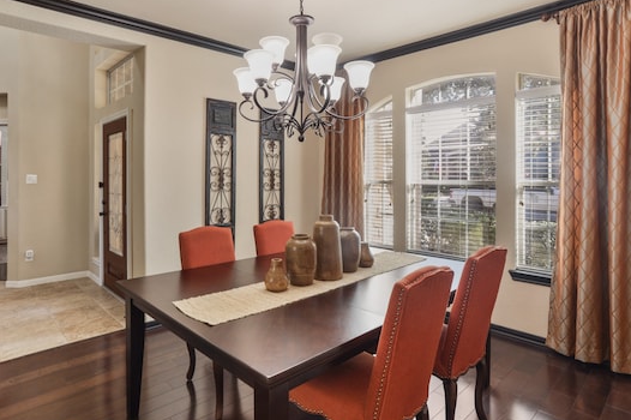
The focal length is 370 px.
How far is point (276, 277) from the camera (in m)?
1.93
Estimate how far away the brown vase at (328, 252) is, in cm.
213.3
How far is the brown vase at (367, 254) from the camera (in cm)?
246.5
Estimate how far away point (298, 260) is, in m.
2.01
